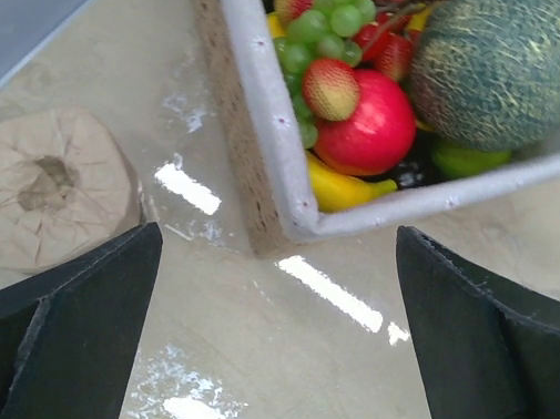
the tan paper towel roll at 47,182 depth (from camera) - 27.4 centimetres
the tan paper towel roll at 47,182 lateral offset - 15.3 centimetres to the left
